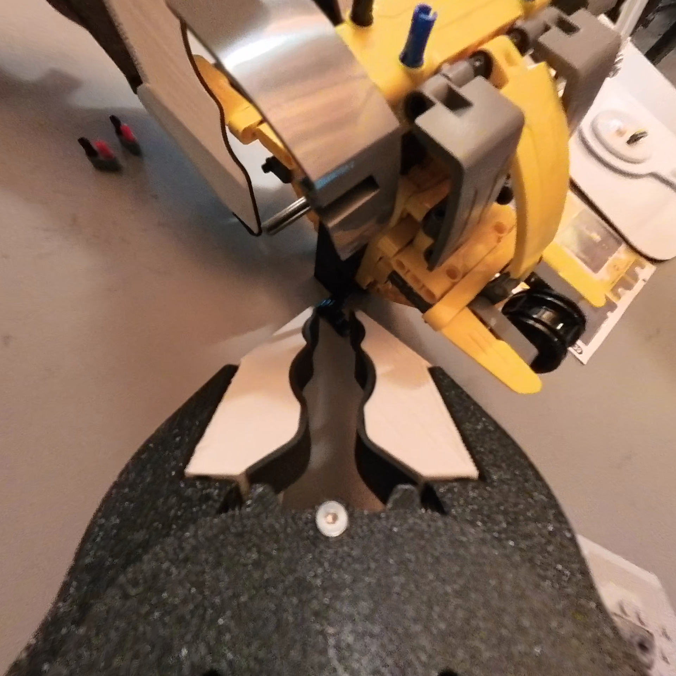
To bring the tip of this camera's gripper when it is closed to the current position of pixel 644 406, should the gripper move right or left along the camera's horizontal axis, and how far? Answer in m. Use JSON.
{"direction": "right", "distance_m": 0.207}

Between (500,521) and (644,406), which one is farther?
(644,406)

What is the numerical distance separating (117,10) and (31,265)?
0.130 metres

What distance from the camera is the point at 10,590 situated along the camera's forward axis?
0.113 meters

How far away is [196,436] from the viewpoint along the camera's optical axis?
7.1 centimetres

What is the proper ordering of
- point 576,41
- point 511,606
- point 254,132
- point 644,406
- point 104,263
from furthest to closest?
point 644,406, point 104,263, point 254,132, point 576,41, point 511,606

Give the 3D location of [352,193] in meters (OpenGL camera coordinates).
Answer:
(0.003, 0.032, -0.064)

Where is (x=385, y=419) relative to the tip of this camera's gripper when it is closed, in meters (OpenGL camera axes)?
(0.013, -0.036, 0.076)

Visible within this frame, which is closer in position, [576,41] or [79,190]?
[576,41]

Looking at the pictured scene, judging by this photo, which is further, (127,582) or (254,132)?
(254,132)

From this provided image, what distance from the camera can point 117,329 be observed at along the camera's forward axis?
14.9 cm

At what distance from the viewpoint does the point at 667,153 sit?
10.89 inches

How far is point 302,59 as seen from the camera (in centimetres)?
5.3

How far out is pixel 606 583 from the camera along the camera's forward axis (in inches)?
4.70

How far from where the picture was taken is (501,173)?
0.233 feet

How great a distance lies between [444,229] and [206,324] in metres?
0.133

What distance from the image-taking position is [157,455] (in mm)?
67

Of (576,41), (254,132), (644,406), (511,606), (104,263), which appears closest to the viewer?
(511,606)

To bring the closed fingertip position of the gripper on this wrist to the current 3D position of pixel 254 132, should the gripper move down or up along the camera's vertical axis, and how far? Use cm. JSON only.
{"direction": "up", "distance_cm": 7.2}

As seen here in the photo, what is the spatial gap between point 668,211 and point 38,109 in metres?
0.493

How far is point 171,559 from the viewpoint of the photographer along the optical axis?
0.047 meters

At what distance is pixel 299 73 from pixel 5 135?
0.237 metres

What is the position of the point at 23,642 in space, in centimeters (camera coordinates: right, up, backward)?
(-12.1, -11.7, -10.9)

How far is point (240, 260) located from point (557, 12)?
15.9 centimetres

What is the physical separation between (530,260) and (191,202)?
18.8 centimetres

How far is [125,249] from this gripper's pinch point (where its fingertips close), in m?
0.128

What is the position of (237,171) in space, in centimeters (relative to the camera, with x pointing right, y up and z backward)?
(-4.3, 7.1, -12.1)
